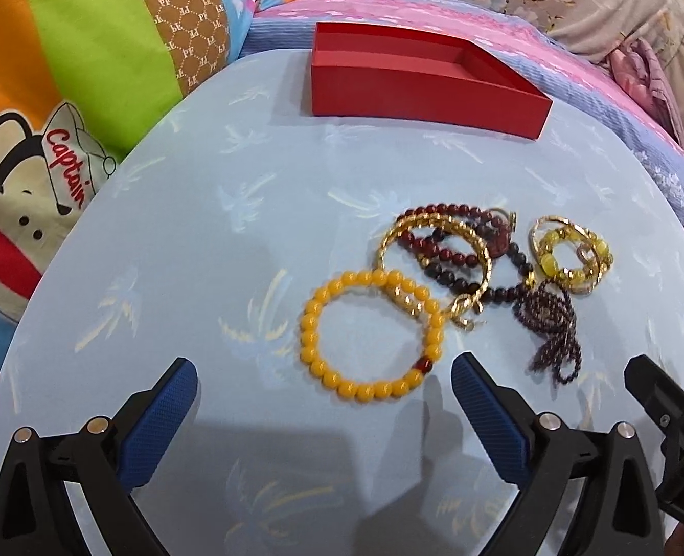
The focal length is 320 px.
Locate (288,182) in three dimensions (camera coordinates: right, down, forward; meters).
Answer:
(-0.035, -0.062, 0.197)

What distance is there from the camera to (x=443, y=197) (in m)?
0.198

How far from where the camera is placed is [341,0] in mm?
596

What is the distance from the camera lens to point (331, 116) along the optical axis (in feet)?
0.827

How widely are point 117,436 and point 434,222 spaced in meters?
0.171

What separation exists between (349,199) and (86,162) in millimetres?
255

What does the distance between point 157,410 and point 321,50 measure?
48.6cm

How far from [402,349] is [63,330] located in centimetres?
18.4

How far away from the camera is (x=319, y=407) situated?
12.2cm

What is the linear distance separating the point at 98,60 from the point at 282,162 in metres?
0.208

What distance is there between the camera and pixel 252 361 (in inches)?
5.15

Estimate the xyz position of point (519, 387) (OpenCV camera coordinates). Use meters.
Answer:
(0.086, 0.053, 0.128)

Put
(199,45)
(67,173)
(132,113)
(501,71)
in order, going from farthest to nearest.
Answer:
(501,71) → (199,45) → (132,113) → (67,173)

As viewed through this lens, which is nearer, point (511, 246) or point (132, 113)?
point (511, 246)

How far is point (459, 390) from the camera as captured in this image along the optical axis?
0.356 feet

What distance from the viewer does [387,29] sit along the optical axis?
35.5cm

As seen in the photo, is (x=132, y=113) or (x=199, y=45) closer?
(x=132, y=113)

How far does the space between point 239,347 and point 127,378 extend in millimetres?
59

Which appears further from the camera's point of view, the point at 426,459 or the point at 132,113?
the point at 132,113

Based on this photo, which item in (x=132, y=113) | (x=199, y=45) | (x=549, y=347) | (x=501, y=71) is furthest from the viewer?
(x=501, y=71)

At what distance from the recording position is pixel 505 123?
253mm

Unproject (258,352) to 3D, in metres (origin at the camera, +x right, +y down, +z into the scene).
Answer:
(-0.036, 0.033, 0.133)

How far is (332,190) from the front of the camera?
0.637ft
